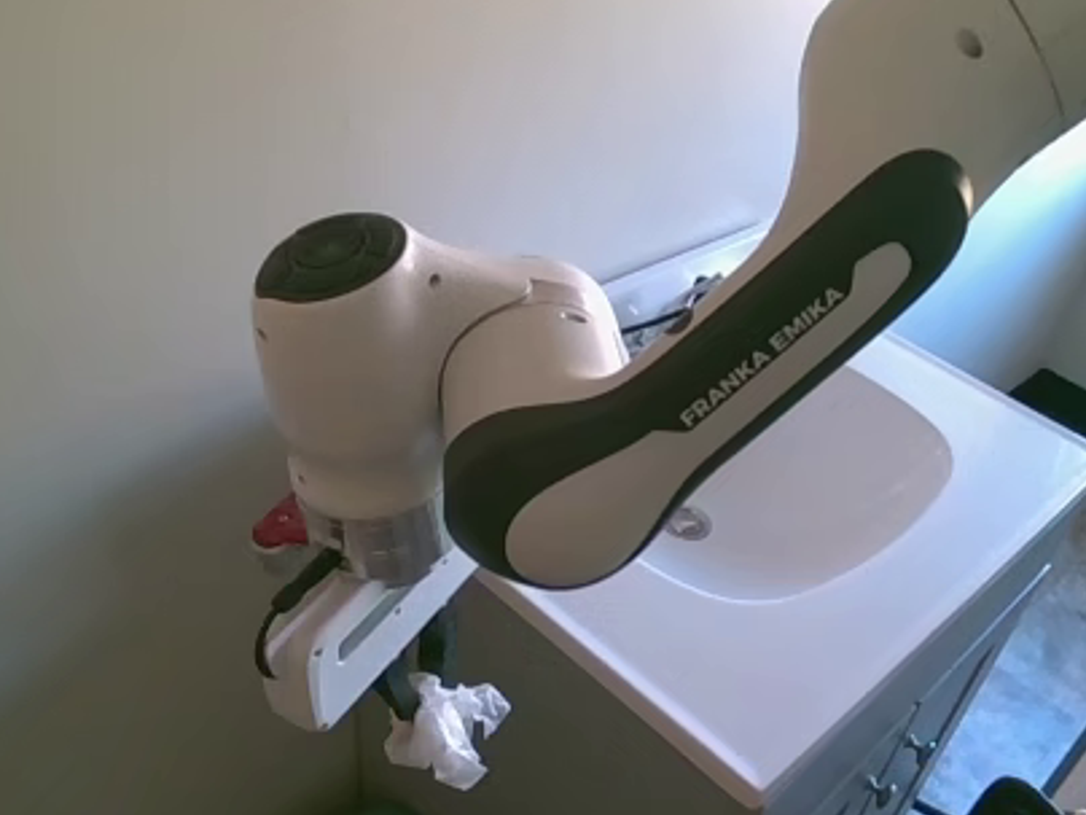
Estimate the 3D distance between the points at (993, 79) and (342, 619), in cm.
40.0
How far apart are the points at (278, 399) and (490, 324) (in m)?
0.107
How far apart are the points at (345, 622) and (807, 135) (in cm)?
33.6
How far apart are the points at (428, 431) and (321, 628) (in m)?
0.122
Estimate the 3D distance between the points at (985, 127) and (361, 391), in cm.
28.9
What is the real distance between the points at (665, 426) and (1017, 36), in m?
0.205
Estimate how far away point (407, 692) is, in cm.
67.7
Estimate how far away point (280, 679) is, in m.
0.563
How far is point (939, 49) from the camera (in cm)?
41.6
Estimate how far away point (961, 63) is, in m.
0.416
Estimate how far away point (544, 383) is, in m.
0.459
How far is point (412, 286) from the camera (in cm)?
47.0
